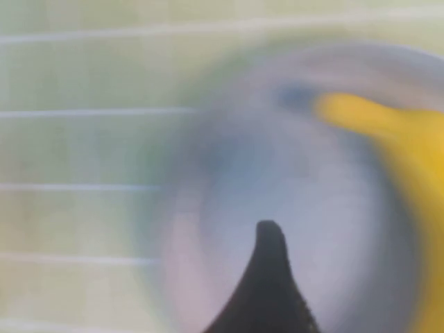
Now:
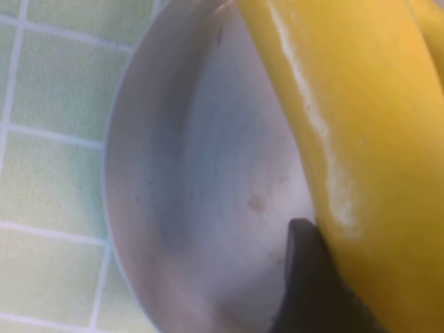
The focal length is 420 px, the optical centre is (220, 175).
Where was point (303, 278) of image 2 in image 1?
on the gripper
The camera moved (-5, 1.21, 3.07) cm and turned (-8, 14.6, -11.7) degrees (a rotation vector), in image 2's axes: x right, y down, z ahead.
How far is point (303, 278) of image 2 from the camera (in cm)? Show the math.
In image 1: it moves with the camera, so can't triangulate
Depth ≈ 8.4 cm
